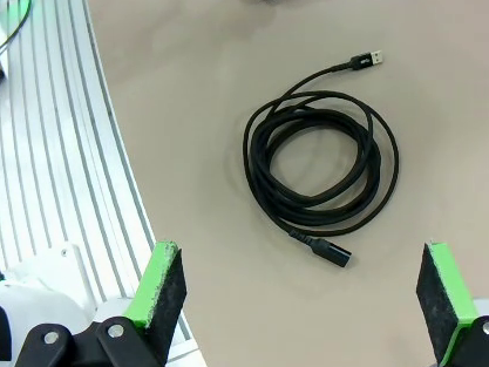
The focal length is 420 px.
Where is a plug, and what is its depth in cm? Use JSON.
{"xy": [324, 247], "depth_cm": 34.8}
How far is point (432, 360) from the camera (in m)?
0.319
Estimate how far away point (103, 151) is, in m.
0.580
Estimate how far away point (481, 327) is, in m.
0.090
